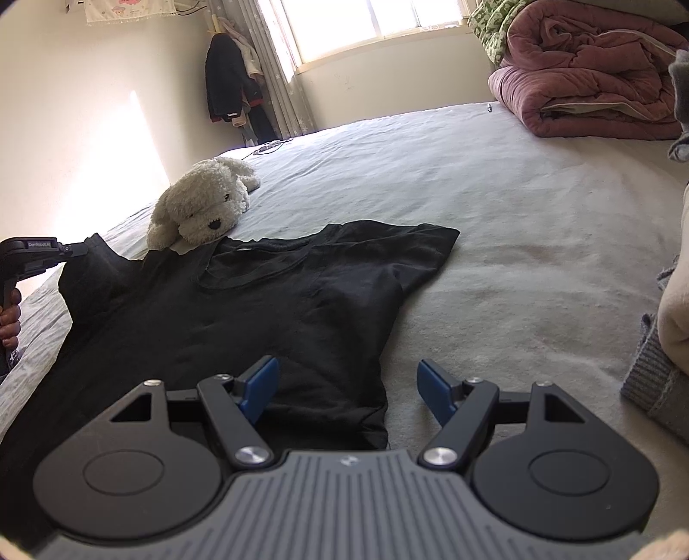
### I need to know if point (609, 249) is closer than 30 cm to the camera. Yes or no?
yes

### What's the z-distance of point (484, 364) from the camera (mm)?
approximately 156 mm

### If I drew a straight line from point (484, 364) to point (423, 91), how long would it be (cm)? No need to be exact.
approximately 229 cm

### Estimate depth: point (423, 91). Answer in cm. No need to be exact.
approximately 190 cm

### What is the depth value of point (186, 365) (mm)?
approximately 224 mm

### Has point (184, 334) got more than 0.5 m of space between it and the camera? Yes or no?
no

